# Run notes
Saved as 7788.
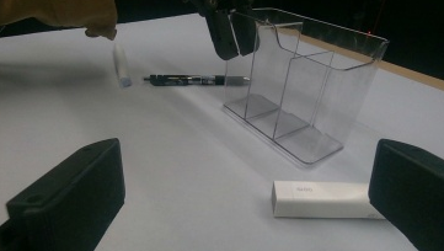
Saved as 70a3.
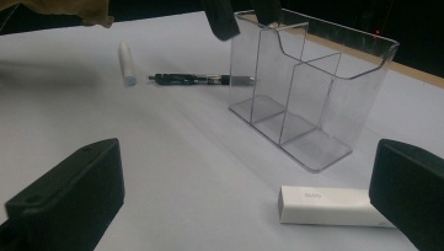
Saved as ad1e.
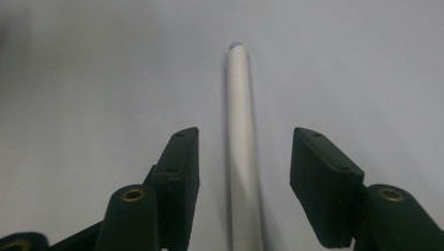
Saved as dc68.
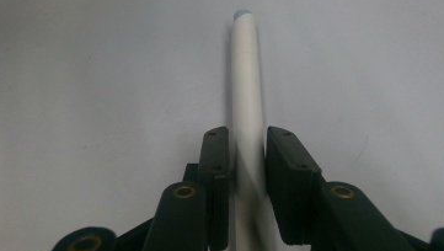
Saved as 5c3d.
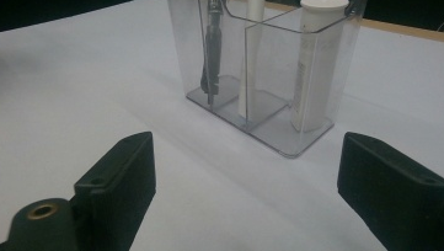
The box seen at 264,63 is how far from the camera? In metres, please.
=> 0.157
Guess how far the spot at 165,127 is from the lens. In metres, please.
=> 0.220
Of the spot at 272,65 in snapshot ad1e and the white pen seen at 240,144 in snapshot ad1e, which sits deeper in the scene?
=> spot at 272,65 in snapshot ad1e
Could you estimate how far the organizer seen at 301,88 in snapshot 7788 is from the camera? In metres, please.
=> 0.202
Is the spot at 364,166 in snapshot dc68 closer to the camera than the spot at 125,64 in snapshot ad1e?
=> Yes.
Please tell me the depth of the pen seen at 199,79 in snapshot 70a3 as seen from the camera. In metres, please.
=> 0.348
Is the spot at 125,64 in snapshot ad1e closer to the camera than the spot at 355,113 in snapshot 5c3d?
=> Yes.
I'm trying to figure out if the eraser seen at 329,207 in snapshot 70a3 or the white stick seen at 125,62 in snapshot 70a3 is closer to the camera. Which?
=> eraser
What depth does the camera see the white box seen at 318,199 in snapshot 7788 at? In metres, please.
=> 0.178
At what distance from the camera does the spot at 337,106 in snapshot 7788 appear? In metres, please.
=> 0.202
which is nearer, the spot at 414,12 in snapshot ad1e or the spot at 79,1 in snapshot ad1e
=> spot at 414,12 in snapshot ad1e
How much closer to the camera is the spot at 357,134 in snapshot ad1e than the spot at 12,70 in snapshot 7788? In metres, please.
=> 0.227
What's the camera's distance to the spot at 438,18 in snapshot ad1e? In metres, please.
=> 0.189
